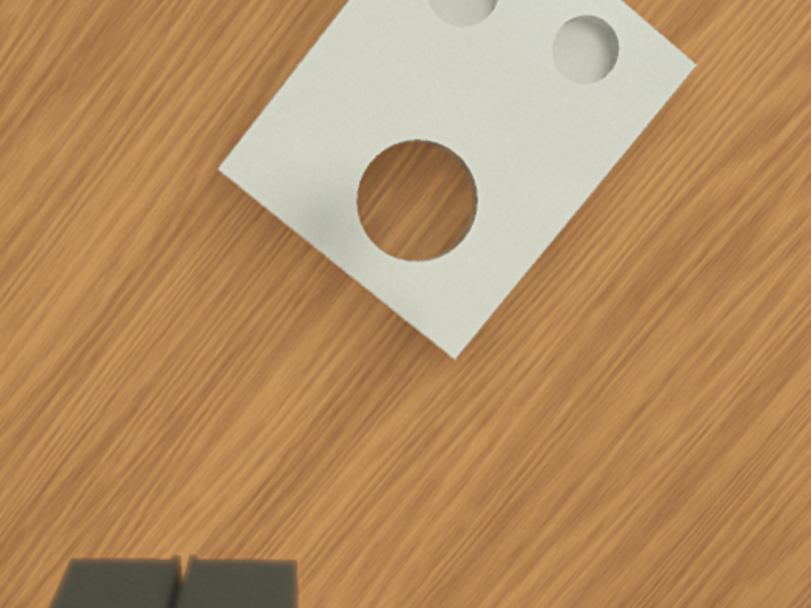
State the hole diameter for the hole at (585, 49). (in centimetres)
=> Approximately 2 centimetres.
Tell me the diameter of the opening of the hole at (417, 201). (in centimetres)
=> Approximately 4 centimetres.
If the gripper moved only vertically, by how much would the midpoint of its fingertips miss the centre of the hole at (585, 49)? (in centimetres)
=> Approximately 13 centimetres.
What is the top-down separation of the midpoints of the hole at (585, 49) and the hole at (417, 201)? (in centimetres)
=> Approximately 7 centimetres.
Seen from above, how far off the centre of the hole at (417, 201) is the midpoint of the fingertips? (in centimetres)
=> Approximately 6 centimetres.
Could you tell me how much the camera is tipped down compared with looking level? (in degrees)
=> Approximately 83°.
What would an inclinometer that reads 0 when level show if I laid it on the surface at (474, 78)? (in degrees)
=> Approximately 0°.
